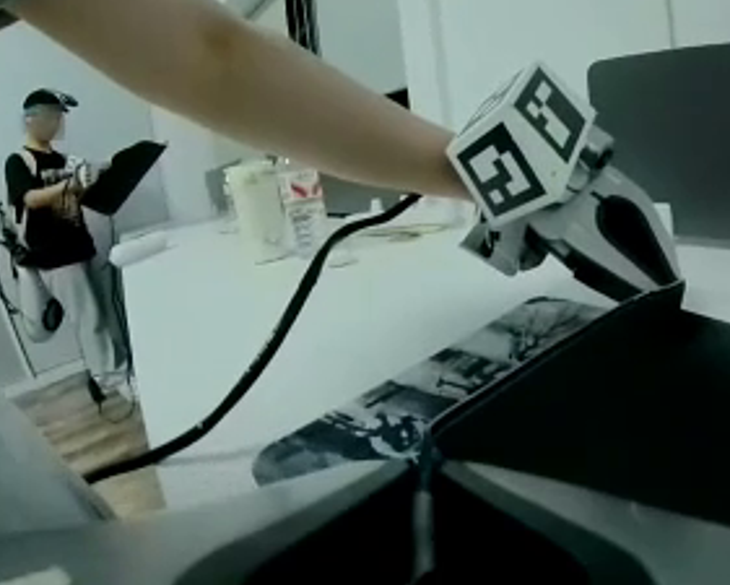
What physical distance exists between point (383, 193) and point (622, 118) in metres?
0.554

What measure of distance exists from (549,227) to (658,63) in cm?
34.7

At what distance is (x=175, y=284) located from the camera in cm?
72.3

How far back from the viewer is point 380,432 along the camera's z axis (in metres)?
0.227

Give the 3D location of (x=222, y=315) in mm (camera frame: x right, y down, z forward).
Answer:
(-181, 30, 495)

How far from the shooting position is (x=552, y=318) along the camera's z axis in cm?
31.2

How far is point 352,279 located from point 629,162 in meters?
0.410

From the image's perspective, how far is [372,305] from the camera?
431 millimetres

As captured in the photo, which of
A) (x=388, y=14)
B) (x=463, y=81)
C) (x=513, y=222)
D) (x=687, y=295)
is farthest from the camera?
(x=388, y=14)

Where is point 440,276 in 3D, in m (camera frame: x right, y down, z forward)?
(0.092, -0.019, 0.474)

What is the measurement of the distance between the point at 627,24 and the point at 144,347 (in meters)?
0.805

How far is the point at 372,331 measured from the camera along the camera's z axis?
0.368m

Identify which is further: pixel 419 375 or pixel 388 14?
pixel 388 14

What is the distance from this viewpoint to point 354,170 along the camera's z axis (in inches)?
11.44

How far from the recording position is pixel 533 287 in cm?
38.6

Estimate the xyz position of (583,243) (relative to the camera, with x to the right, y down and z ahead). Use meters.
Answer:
(0.146, -0.033, 0.237)

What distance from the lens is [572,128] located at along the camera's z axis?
0.222 m

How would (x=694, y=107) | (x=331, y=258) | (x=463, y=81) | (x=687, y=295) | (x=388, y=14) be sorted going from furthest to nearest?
1. (x=388, y=14)
2. (x=463, y=81)
3. (x=331, y=258)
4. (x=694, y=107)
5. (x=687, y=295)

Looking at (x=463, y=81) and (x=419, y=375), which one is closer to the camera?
(x=419, y=375)

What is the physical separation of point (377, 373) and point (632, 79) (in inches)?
18.56

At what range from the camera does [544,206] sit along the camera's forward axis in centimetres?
23.8

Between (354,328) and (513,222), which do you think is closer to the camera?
(513,222)

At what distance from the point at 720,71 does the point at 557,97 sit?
0.305 meters
